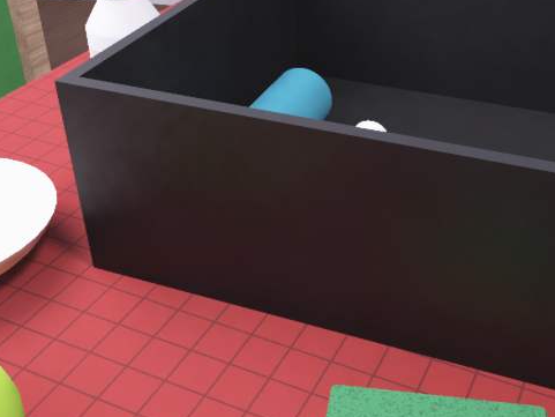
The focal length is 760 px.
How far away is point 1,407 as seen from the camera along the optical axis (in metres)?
0.314

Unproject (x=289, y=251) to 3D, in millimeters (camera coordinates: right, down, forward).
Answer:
(6, 22, 388)

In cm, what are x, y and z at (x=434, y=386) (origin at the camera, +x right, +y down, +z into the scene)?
(7.7, 8.7, 37.1)

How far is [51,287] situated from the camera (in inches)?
17.54

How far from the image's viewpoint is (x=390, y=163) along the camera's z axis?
1.098 feet

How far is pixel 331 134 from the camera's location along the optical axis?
1.113 ft

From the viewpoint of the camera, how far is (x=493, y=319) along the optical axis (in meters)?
0.358

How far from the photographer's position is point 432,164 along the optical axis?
32.6cm

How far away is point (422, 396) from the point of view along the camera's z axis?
318 mm

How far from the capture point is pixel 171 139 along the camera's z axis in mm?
380

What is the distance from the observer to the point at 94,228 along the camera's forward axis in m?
0.440

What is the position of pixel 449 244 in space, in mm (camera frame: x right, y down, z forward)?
(79, 16, 345)
